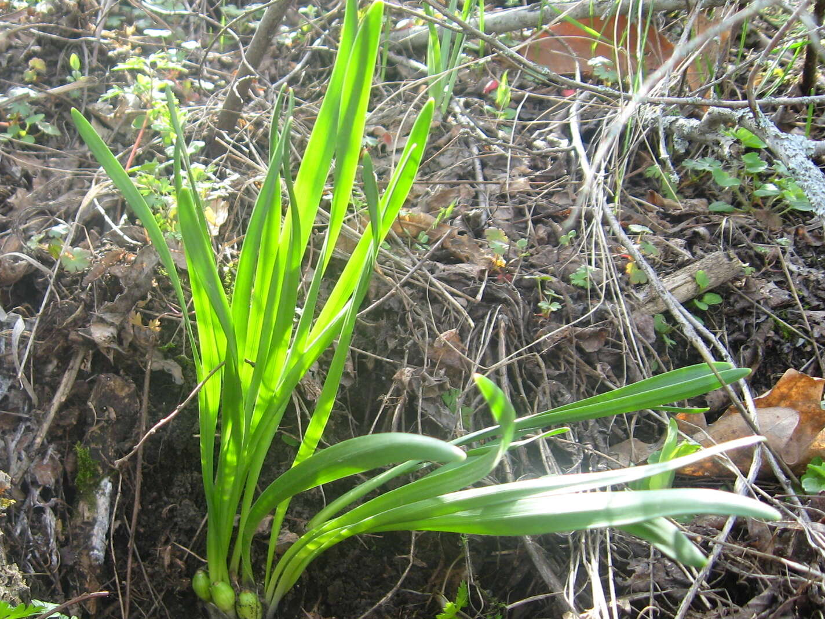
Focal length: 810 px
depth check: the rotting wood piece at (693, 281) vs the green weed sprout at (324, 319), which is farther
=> rotting wood piece
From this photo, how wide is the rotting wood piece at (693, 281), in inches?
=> 0.8
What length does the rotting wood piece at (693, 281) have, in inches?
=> 2.8
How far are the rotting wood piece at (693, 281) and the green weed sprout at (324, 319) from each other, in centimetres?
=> 26.8
